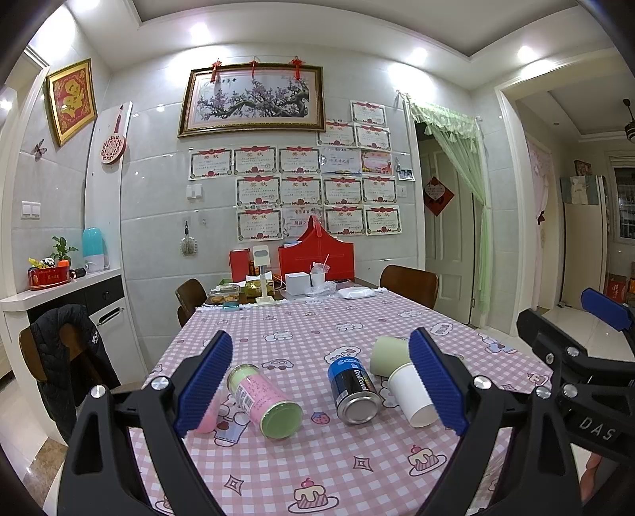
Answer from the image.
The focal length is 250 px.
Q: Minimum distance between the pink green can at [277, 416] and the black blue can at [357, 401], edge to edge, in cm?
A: 4.7 centimeters
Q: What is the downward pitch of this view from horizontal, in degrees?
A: 6 degrees
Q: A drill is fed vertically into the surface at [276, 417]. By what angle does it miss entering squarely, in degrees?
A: 83 degrees
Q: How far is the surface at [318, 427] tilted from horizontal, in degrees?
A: 0 degrees
